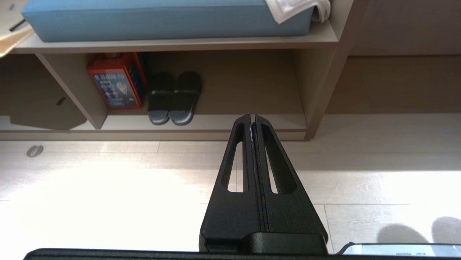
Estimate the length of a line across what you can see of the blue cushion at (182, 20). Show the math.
Physical size ~ 69.5 cm
Edge pixels: (27, 20), (310, 20)
Size in the image = 310 - 27 = 283 px
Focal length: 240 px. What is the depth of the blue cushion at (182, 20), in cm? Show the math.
Depth = focal length * physical size / size in the image = 240 * 69.5 / 283 = 58.9 cm
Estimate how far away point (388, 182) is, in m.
0.800
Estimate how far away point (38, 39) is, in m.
0.628
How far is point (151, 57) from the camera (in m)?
1.123
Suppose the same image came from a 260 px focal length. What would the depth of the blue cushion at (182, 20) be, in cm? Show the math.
Depth = focal length * physical size / size in the image = 260 * 69.5 / 283 = 63.9 cm
